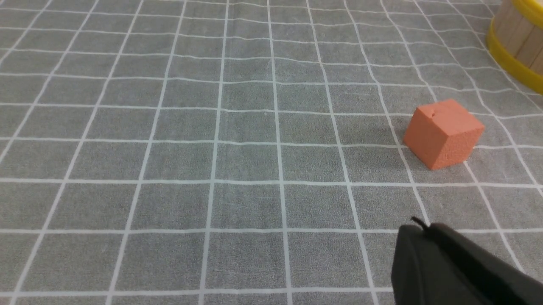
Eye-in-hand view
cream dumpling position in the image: No cream dumpling in this image
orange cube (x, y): [443, 133]
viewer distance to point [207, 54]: 375 mm
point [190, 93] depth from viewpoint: 328 mm
